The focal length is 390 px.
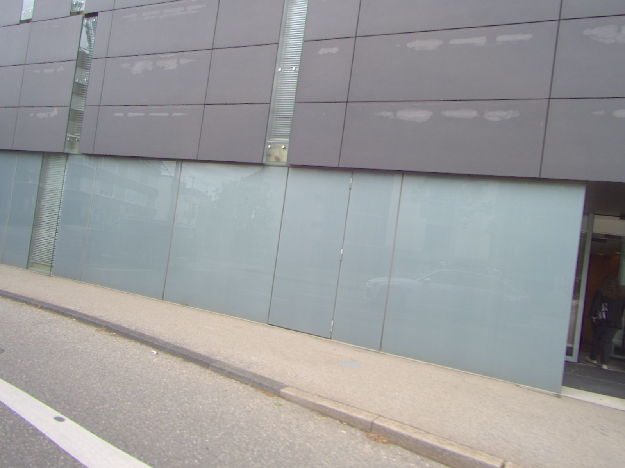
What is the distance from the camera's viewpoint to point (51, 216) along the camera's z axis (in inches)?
384

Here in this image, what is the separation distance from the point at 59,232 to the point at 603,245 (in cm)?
1346

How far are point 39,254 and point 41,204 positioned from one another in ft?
3.84

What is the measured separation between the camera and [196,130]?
25.5ft

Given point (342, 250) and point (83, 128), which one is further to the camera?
point (83, 128)

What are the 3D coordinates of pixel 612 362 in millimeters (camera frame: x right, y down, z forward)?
(5810, 2385, 7107)

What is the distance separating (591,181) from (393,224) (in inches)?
107

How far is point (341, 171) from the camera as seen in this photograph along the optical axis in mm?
6540

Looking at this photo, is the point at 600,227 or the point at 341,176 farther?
the point at 600,227

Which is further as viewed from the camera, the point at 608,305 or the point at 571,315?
the point at 608,305

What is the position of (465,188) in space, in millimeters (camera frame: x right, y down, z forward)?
(2292, -661, 5667)

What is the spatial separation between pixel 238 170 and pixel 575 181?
216 inches

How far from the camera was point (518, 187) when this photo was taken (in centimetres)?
538

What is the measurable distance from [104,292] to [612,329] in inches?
390

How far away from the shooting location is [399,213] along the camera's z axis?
19.8 ft

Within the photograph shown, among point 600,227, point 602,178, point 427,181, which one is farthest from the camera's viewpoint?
point 600,227

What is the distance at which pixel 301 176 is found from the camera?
6.82m

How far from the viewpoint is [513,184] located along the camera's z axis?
5.39m

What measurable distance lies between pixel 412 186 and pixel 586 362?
507cm

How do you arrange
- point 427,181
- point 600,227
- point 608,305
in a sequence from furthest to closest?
1. point 600,227
2. point 608,305
3. point 427,181

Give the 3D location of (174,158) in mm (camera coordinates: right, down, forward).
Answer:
(-2779, -1455, 7975)

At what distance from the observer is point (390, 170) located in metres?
6.02

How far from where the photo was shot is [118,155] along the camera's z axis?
8.60m
